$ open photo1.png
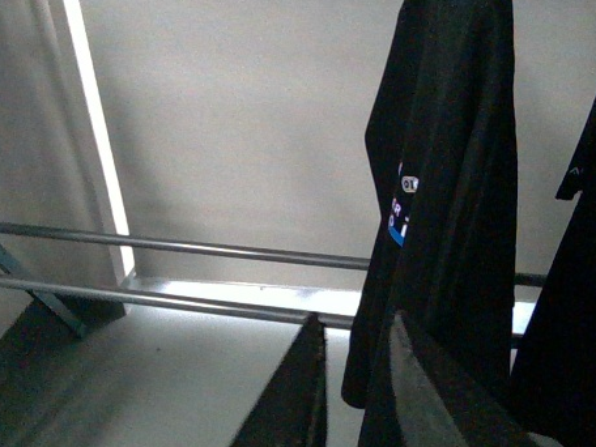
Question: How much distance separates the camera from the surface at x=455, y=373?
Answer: 8 cm.

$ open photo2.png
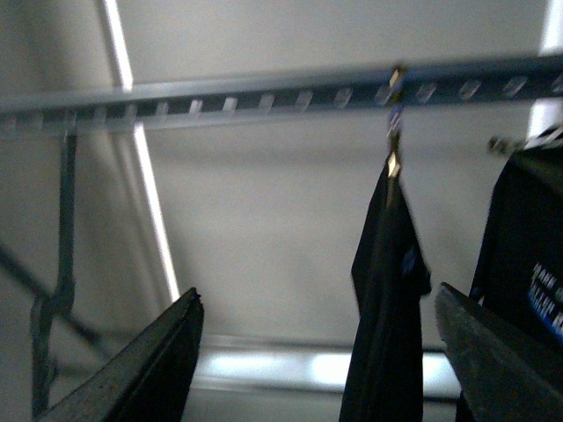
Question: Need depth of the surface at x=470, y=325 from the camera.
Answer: 8 cm.

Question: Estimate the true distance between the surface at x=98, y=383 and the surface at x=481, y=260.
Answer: 70 cm.

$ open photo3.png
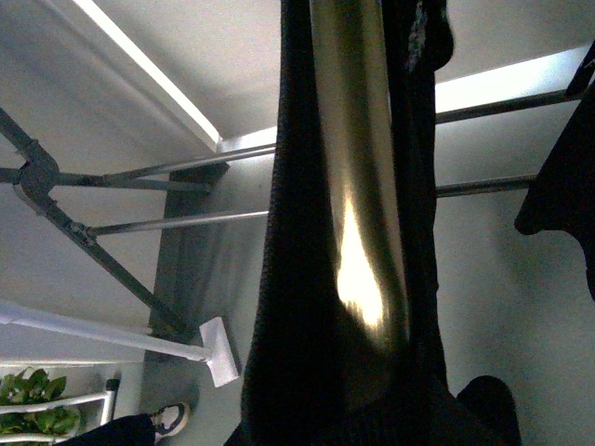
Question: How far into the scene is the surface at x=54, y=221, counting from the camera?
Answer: 98 cm.

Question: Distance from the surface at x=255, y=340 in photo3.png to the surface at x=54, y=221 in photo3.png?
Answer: 110 cm.

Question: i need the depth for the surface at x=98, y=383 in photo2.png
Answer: 6 cm.

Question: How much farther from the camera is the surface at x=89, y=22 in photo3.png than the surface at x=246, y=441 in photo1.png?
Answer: 99 cm.

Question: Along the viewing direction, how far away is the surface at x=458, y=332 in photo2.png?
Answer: 9 cm.

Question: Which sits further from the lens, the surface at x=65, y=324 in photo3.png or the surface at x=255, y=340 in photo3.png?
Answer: The surface at x=65, y=324 in photo3.png.

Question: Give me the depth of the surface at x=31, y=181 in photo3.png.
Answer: 93 cm.

